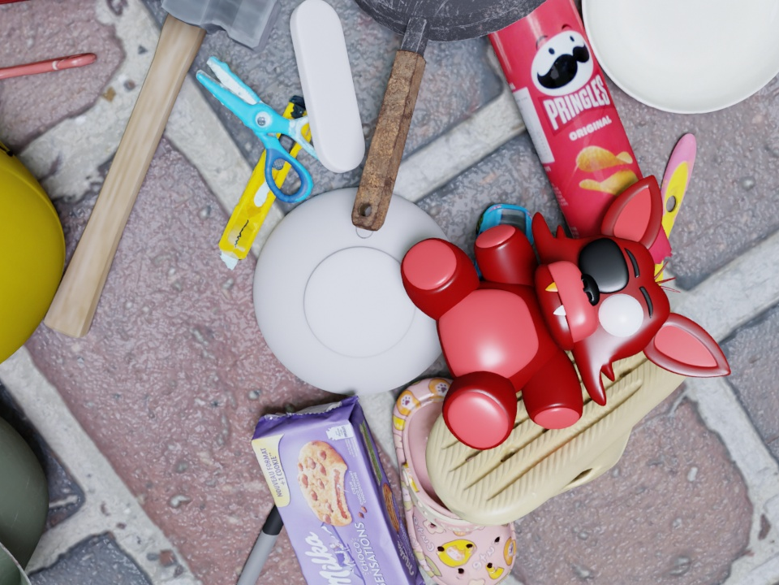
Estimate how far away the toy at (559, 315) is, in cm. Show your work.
Opposite edges: (445, 423), (715, 340)
True span ~ 20.5 cm
Span in pixels = sqrt((715 - 445)**2 + (423 - 340)**2) = 282 px
Focal length ~ 740 px
Distance = focal length * true span / span in pixels = 740 * 20.5 / 282 = 53.8 cm
